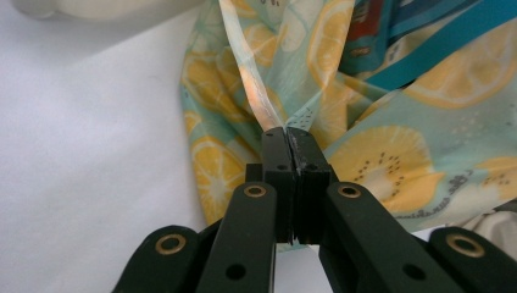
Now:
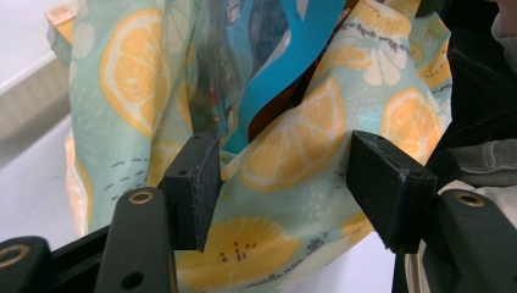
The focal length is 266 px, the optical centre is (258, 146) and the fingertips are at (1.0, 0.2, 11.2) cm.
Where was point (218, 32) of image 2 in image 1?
out of view
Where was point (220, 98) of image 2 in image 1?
[385, 26]
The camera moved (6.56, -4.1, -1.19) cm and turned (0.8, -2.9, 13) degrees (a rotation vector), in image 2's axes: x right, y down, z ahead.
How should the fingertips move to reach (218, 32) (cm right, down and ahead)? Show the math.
Match in image 1: out of view, so can't triangulate
Estimated depth ≈ 11.5 cm
Right of the camera = (x - centre x) * depth / focal length = (218 - 258) * 11.5 / 266 = -1.7 cm
Down from the camera = (y - centre y) * depth / focal length = (32 - 146) * 11.5 / 266 = -4.9 cm
Offset = (right, down, depth) - fingertips = (-1.7, -4.9, 11.5) - (1.0, 0.2, 11.2) = (-2.7, -5.1, 0.3) cm
If I closed now, would that point be between the fingertips? no
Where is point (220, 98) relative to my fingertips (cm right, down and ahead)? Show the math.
Match in image 1: (385, 26)
Lens distortion: small
With the camera's turn undone = (385, 26) rotated by (-0.8, 2.9, -13) degrees = (370, 0)
Parallax in x = 370 - 220 = 150 px
Pixels from centre = 370 - 258 = 112 px
Depth = (focal length * move right - pixels from centre * move ahead) / parallax = (266 * 6.56 - 112 * (-1.19)) / 150 = (1744.96 - (-133.28)) / 150 = 1878.24 / 150 = 12.5 cm
Right of the camera = (x - centre x) * depth / focal length = (220 - 258) * 12.5 / 266 = -1.8 cm
Down from the camera = (y - centre y) * depth / focal length = (98 - 146) * 12.5 / 266 = -2.3 cm
Offset = (right, down, depth) - fingertips = (-1.8, -2.3, 12.5) - (1.0, 0.2, 11.2) = (-2.8, -2.5, 1.3) cm
If I closed now, would that point be between the fingertips? no
